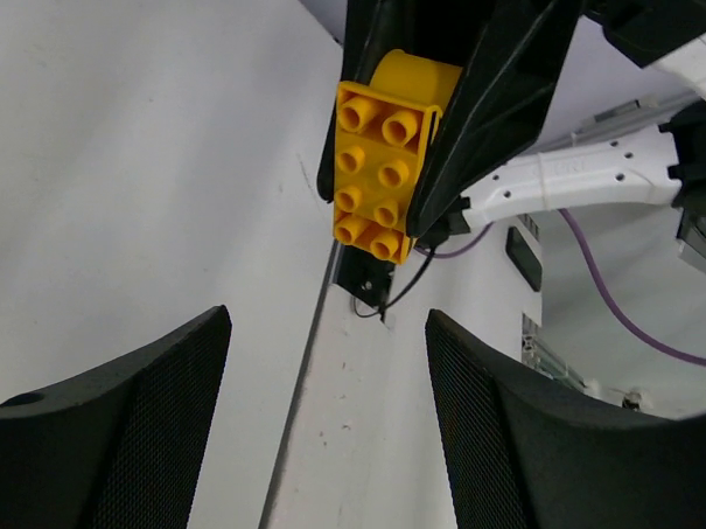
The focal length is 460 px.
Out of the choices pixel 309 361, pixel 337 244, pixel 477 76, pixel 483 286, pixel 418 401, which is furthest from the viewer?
pixel 483 286

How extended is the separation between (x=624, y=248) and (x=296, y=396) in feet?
3.608

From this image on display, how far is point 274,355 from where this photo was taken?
1.489 ft

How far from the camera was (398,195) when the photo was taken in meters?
0.156

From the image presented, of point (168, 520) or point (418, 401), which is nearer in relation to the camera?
point (168, 520)

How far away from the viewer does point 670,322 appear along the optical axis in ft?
4.677

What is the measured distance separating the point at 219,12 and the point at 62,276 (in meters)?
0.333

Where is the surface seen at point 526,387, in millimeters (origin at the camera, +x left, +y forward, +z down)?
(-32, 86, 23)

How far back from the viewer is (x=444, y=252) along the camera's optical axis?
735 mm

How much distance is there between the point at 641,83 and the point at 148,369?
0.739m

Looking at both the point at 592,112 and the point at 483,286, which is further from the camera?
the point at 483,286

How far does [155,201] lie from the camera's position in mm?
392

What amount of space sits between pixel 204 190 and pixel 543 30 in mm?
346

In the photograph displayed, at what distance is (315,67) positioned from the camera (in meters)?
0.592

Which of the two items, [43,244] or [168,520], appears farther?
[43,244]

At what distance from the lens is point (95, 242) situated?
34.8 cm

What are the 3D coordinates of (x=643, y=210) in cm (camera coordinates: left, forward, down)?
(-70.5, 111.2, -13.1)

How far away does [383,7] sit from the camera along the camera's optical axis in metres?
0.154

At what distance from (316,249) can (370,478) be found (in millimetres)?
269

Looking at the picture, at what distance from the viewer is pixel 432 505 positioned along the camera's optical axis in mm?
596

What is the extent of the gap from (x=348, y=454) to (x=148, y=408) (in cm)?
44.9

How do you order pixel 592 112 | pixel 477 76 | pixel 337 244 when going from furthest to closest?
pixel 592 112, pixel 337 244, pixel 477 76

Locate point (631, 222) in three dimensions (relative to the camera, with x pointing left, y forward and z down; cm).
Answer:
(-69.9, 114.9, -10.6)
